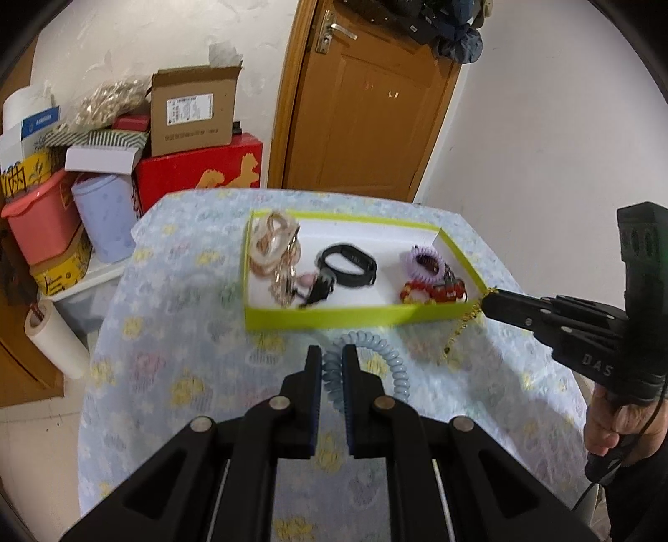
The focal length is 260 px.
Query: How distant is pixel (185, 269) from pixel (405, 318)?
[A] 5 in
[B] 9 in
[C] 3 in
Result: B
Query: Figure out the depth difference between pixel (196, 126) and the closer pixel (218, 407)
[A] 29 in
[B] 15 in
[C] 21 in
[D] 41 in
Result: B
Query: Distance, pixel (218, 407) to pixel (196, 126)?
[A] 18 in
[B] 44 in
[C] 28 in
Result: C
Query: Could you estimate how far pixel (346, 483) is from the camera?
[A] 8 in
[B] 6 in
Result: B
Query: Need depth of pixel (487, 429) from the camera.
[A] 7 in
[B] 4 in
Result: A
